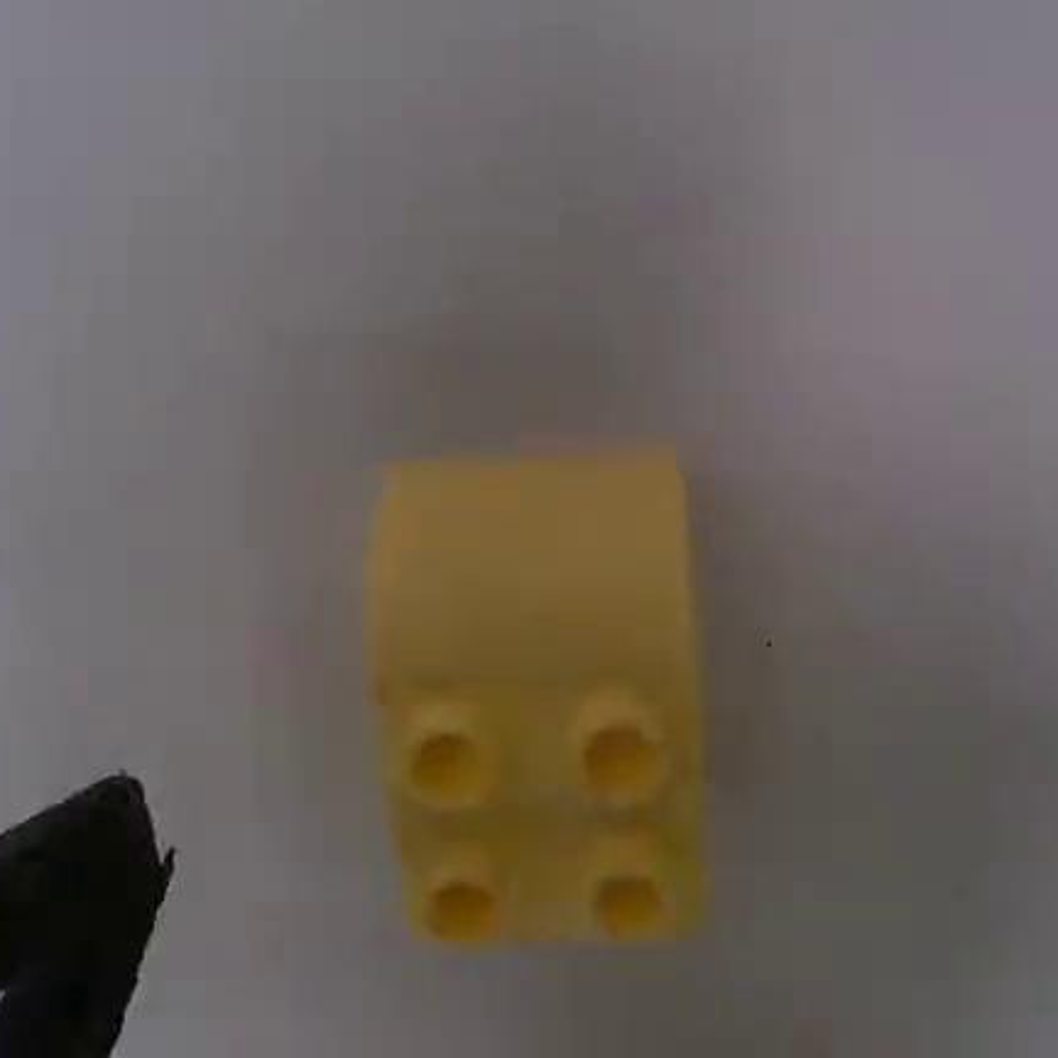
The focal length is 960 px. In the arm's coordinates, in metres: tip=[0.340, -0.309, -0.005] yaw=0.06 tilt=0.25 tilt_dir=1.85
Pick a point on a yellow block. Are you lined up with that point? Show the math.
Yellow block: pixel (544, 706)
Where the gripper would land: (623, 826)
Offset right in the picture ~ -0.007 m
Offset up in the picture ~ 0.014 m
Picture right, in the arm's axes = (cos(yaw), sin(yaw)) = (cos(0.06), sin(0.06)) = (0.998, 0.060)
Picture up, in the arm's axes = (-sin(yaw), cos(yaw)) = (-0.060, 0.998)
Move = offset right * picture right + offset up * picture up = -0.007 * (0.998, 0.060) + 0.014 * (-0.060, 0.998) = (-0.008, 0.014) m
Goal = tip + move = (0.340, -0.309) + (-0.008, 0.014) = (0.332, -0.295) m
Length of the move = sqrt((-0.008)**2 + 0.014**2) = 0.016 m
Lined up (within 0.02 m)? 0.016 < 0.02, so yes
